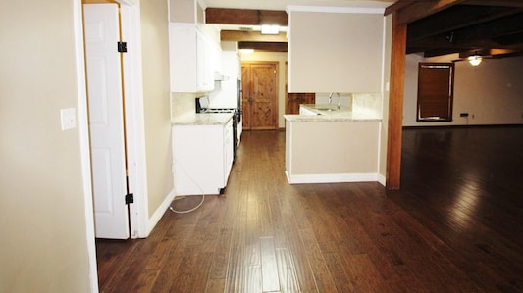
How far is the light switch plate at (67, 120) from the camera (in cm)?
146.4
